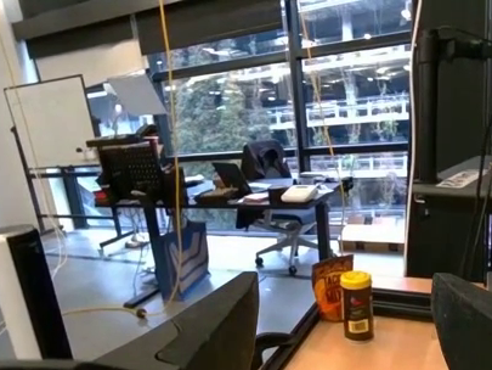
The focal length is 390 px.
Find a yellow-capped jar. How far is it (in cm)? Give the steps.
Location: (356, 306)
Opposite edges: (355, 270), (359, 339)
Size in pixels = √((359 - 355)² + (339 - 270)²) = 69 px
Physical size ≈ 11.3 cm
Depth = focal length · physical size / size in pixels = 390 · 11.3 / 69 = 63.9 cm
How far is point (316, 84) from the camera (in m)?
3.393
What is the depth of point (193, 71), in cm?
361.6
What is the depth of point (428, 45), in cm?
99.6
